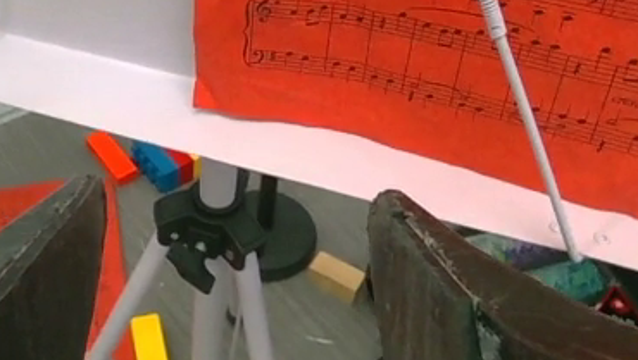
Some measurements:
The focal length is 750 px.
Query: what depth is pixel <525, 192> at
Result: 10.6 inches
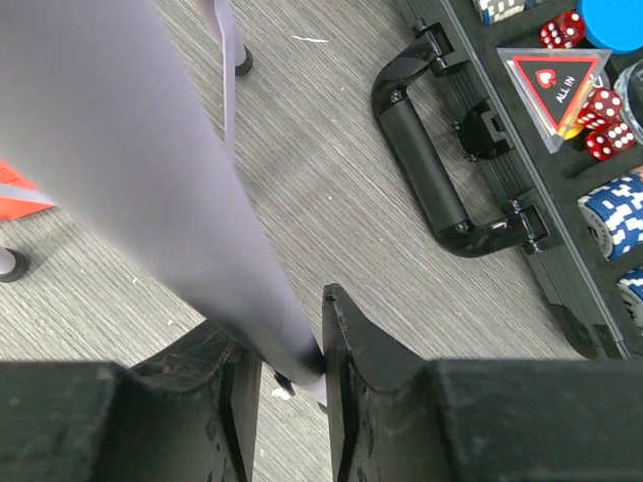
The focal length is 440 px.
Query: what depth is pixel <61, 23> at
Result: 1.3 inches
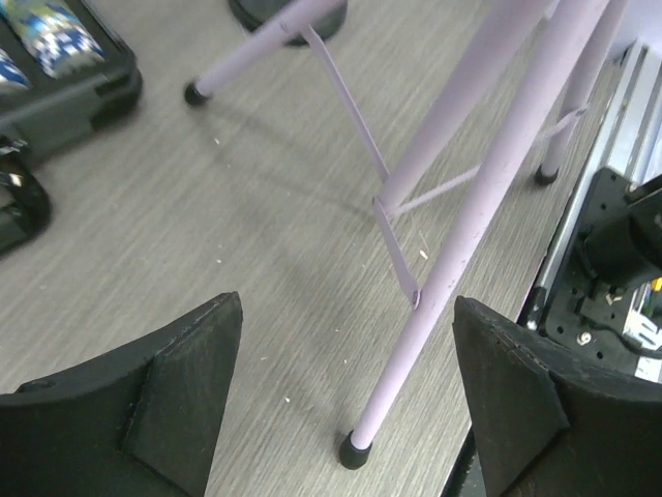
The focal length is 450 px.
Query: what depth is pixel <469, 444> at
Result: 12.9 inches
